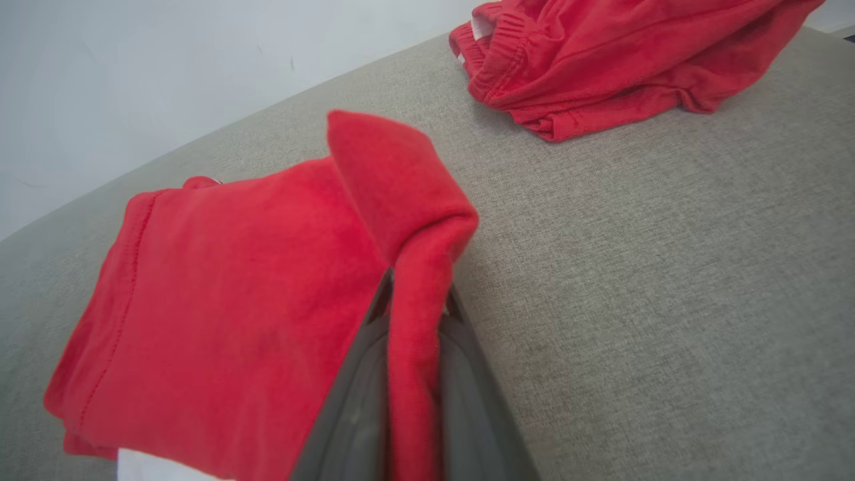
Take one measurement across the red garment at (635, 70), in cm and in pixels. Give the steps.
True span ≈ 14.8 cm
Endpoints: (466, 70), (765, 70)
Apparent span = 765 − 466 = 299 px
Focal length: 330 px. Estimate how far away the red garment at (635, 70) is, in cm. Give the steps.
Depth = focal length × true span ÷ apparent span = 330 × 14.8 ÷ 299 = 16.3 cm
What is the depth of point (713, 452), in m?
0.094
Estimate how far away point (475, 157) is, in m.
0.186
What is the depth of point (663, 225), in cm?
13.5
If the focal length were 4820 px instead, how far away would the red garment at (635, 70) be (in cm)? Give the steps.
Depth = focal length × true span ÷ apparent span = 4820 × 14.8 ÷ 299 = 238.6 cm
